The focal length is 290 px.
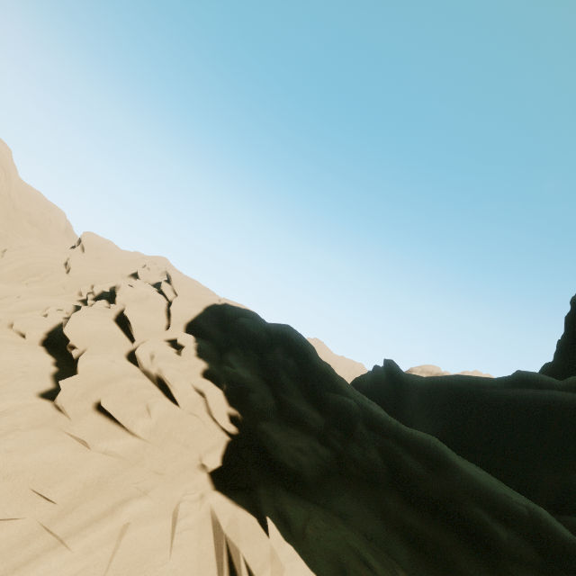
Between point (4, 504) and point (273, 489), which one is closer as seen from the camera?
point (4, 504)

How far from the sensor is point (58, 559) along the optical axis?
155 inches

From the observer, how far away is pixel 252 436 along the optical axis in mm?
6754

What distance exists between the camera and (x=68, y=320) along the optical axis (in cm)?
737

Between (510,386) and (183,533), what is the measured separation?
1643cm

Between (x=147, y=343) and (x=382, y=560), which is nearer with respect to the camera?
(x=382, y=560)

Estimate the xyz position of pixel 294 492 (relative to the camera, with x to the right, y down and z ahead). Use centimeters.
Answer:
(15, 458, 644)

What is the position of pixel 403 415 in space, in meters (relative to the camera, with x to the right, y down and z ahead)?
(8.50, 9.36, 21.16)

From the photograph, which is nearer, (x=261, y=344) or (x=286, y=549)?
(x=286, y=549)

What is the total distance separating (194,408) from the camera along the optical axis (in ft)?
21.9

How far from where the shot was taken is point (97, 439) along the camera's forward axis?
17.6 ft

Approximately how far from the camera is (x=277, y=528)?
4.98m

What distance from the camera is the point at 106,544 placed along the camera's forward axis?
4332 mm

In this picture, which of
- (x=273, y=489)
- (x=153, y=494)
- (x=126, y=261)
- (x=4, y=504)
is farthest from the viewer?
(x=126, y=261)

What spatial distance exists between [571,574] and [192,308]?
1164cm

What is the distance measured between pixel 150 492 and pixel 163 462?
618mm

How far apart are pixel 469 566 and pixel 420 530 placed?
100 centimetres

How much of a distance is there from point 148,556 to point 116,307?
633 centimetres

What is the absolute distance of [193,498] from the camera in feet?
18.5

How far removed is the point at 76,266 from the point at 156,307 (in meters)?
7.81

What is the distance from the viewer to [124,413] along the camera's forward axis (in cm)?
578

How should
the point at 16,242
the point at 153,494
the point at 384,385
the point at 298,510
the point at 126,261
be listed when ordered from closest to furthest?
the point at 153,494
the point at 298,510
the point at 126,261
the point at 384,385
the point at 16,242

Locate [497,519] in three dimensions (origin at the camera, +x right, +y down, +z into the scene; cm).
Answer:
(516, 571, 710)
